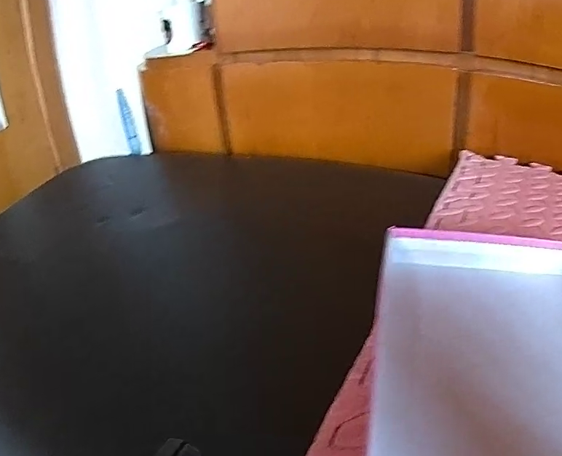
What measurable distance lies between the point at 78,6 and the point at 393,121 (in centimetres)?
151.6

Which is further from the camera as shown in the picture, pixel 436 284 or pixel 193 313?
pixel 193 313

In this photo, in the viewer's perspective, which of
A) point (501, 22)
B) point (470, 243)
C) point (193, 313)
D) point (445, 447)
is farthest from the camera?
point (501, 22)

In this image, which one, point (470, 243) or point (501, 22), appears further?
point (501, 22)

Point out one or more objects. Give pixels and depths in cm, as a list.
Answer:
- black table (135,298): 42.7 cm

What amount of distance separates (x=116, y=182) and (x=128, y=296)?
1.192ft

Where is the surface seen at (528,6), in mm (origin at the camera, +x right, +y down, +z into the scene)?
(271, -283, 433)

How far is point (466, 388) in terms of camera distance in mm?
235

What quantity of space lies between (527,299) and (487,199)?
17.0cm

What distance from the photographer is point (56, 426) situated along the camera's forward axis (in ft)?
0.981

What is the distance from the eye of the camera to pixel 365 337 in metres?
0.317

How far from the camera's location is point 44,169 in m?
1.774

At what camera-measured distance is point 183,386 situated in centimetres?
31.0

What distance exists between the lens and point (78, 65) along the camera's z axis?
163.9cm

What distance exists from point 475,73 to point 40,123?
176.8 centimetres

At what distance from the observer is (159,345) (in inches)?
14.09

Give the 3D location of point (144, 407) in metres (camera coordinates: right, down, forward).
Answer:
(-0.105, 0.124, 0.299)

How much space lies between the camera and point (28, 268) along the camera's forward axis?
542 millimetres
